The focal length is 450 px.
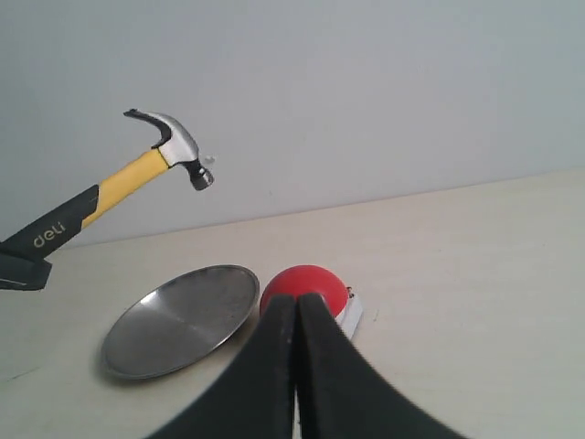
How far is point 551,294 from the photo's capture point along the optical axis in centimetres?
40.9

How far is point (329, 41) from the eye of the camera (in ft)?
1.914

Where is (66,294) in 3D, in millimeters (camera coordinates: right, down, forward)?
(-376, 155, 760)

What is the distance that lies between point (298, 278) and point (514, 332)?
0.191 meters

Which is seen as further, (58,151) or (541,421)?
(58,151)

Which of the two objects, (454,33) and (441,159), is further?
(441,159)

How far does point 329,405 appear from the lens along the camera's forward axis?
0.226 feet

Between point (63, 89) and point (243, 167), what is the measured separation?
328 millimetres

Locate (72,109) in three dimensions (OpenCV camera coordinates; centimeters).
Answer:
(-37.1, -15.7, 77.0)

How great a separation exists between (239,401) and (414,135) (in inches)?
23.15

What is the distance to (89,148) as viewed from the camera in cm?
80.6

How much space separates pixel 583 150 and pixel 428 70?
216mm

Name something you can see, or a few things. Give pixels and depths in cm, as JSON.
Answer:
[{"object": "button", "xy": [307, 283], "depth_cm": 42.3}]

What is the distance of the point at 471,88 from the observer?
564 mm

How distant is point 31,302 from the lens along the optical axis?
0.780 meters

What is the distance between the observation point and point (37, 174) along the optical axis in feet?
2.895

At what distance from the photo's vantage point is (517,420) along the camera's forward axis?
12.44 inches

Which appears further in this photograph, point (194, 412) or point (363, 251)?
point (363, 251)
